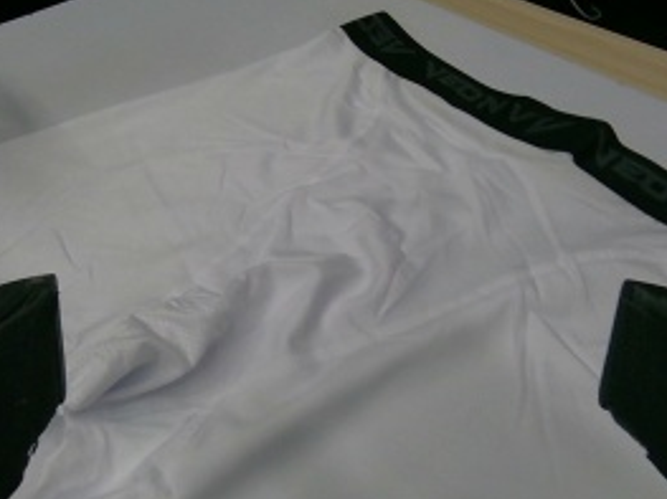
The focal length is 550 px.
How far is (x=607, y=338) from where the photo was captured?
0.797ft

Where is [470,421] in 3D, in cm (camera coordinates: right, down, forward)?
(5.2, 6.6, 21.7)

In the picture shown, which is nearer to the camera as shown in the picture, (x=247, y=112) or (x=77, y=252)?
(x=77, y=252)

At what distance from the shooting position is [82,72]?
1.295 feet

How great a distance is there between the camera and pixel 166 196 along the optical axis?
304 millimetres

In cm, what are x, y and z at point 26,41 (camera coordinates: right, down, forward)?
(-25.3, -17.2, 42.8)

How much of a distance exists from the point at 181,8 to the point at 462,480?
16.77 inches

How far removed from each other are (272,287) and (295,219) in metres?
0.051

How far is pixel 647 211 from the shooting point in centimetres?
29.1

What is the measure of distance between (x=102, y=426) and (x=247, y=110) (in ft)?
0.733

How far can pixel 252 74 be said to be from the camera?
1.268 ft

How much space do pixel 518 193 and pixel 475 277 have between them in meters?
0.064

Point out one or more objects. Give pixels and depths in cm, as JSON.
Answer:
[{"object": "white shorts", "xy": [348, 328], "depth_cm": 24.5}]

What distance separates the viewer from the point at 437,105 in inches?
13.89

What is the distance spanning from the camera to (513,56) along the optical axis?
15.65 inches

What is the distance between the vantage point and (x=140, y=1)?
0.473m

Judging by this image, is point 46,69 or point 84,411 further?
point 46,69

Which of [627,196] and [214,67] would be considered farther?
[214,67]
